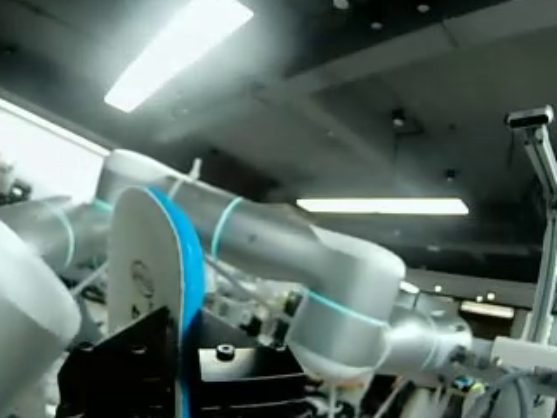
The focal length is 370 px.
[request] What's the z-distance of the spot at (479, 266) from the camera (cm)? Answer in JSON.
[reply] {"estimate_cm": 528.5}
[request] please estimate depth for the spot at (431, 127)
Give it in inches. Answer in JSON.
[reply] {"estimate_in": 126.1}
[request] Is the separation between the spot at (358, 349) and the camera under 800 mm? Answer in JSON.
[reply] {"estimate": true}
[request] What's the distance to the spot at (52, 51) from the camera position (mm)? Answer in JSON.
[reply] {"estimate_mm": 3238}
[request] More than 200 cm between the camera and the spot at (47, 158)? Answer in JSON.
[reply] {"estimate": true}
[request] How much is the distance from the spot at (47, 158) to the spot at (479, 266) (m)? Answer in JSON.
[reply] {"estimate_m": 6.590}
